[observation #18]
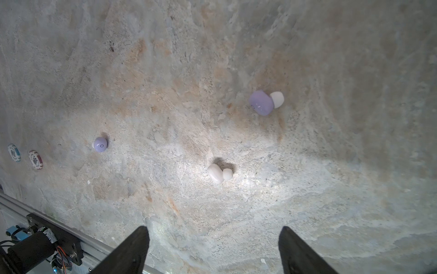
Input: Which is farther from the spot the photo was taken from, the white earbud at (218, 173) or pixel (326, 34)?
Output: white earbud at (218, 173)
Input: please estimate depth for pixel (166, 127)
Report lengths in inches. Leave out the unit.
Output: 7.3
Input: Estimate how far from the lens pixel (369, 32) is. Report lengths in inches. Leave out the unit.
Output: 4.1
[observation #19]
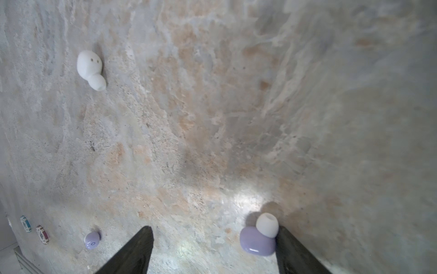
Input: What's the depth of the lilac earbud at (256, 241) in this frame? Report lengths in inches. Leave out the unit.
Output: 3.7
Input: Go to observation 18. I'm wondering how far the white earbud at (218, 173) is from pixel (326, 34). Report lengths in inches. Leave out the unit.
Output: 5.4
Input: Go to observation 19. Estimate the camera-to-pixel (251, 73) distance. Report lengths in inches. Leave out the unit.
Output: 3.2
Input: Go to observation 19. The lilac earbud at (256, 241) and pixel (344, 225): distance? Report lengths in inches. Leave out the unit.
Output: 1.8
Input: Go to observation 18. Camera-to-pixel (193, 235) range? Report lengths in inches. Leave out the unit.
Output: 8.4
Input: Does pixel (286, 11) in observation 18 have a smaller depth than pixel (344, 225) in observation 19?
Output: Nope.
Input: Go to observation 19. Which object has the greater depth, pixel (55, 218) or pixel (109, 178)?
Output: pixel (55, 218)
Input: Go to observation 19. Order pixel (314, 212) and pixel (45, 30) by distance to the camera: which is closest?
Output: pixel (314, 212)
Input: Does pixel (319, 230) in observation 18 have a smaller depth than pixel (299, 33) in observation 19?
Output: Nope.
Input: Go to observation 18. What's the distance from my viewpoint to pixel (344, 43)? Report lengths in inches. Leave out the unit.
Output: 4.3
